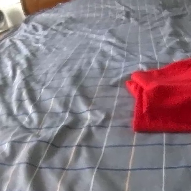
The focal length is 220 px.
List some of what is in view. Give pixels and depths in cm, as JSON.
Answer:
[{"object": "folded red garment", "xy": [181, 102], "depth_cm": 35.0}]

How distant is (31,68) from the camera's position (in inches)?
27.78

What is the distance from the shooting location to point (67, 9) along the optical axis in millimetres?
1530

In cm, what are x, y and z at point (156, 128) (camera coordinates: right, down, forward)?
(10.1, 5.3, 35.3)

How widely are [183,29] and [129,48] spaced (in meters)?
0.368

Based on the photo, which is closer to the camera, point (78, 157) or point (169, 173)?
point (169, 173)

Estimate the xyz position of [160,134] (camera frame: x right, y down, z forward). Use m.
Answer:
(0.108, 0.062, 0.349)

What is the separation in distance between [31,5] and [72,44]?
1302 mm

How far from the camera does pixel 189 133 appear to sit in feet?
1.117

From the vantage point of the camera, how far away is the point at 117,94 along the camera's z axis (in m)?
0.480

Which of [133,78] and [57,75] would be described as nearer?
[133,78]

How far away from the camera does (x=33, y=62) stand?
0.765 m

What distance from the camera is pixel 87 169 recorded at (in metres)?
0.308

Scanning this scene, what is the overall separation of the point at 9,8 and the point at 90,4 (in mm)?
1084

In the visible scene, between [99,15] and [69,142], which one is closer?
[69,142]

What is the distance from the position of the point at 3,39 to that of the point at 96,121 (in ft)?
3.593

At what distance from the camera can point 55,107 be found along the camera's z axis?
1.550ft

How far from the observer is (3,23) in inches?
80.87
